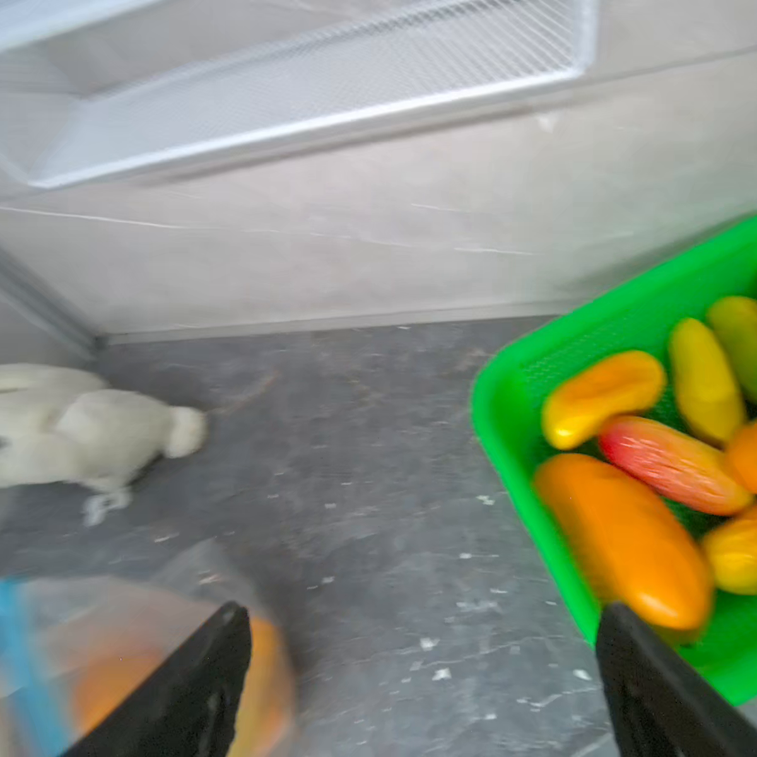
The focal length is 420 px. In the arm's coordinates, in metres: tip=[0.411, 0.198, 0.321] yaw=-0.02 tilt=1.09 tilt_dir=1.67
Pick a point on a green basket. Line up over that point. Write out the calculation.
Green basket: pixel (502, 405)
Spot straight below the gripper: (516, 679)
Gap right in the image ≈ 0.012 m (as if seen from straight overhead; perspective puts the point's pixel left of the landing spot)
Gap up in the image ≈ 0.183 m
Image right, in the arm's axes = (cos(yaw), sin(yaw)) = (cos(-0.02), sin(-0.02)) = (1.000, -0.020)
Image up, in the arm's axes = (-sin(yaw), cos(yaw)) = (0.020, 1.000)
Move = gap right × image right + gap up × image up = 0.012 × (1.000, -0.020) + 0.183 × (0.020, 1.000) = (0.016, 0.183) m
Goal = tip + move = (0.411, 0.198) + (0.016, 0.183) = (0.427, 0.381) m
Length of the move = √(0.016² + 0.183²) = 0.184 m
Lined up before the move (within 0.02 m)? 0.184 ≥ 0.02, so no
